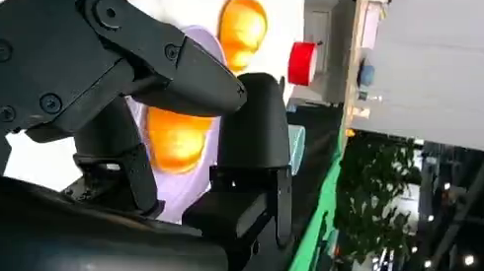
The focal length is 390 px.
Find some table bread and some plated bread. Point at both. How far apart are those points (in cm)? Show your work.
Table bread: pixel (243, 22), depth ≈ 46.0 cm
Plated bread: pixel (177, 135), depth ≈ 35.2 cm
Difference in the image plane ≈ 15.7 cm
Depth difference = 46.0 − 35.2 = 10.8 cm
Straight-line distance = √(difference in the image plane² + depth difference²) = √(15.7² + 10.8²) = 19.1 cm
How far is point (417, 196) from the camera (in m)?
4.765
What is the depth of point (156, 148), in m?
0.353
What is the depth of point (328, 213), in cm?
133.8
